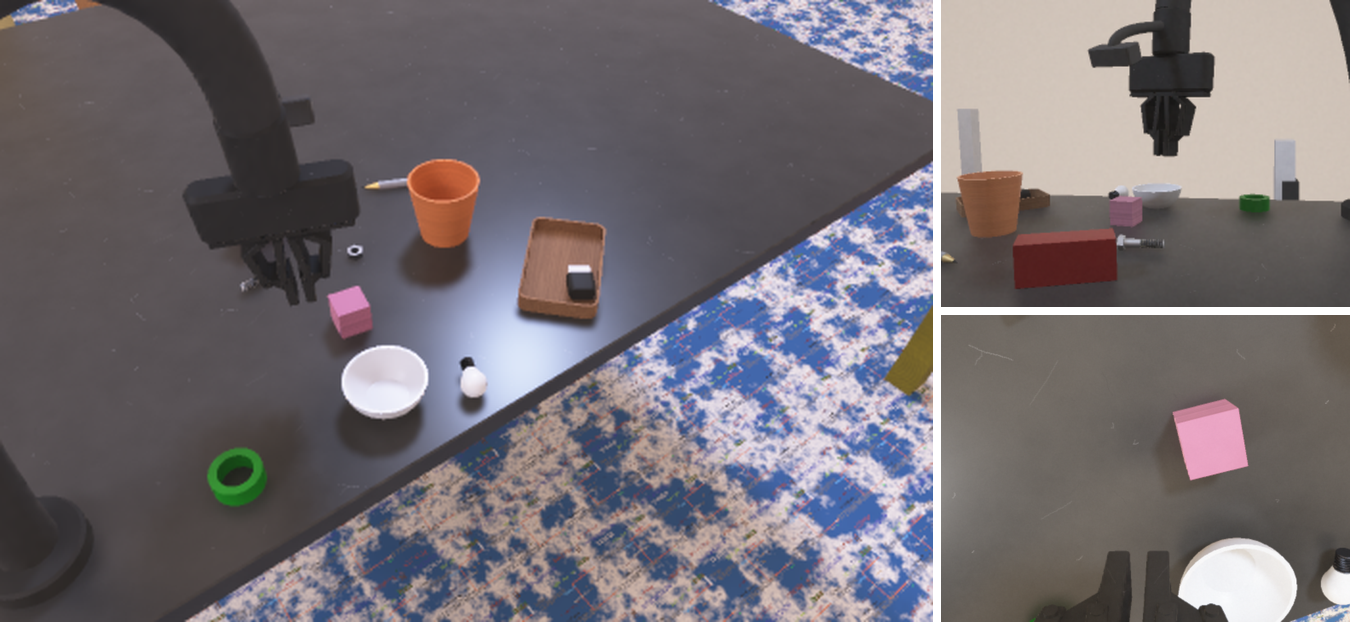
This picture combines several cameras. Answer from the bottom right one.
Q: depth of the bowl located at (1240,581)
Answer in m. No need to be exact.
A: roughly 0.25 metres
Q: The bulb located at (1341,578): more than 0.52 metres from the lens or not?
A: no
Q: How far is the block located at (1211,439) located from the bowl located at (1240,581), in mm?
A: roughly 131 millimetres
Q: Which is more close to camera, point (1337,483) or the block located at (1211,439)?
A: the block located at (1211,439)
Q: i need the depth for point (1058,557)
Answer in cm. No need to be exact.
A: roughly 25 centimetres
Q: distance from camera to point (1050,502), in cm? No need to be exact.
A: roughly 24 centimetres
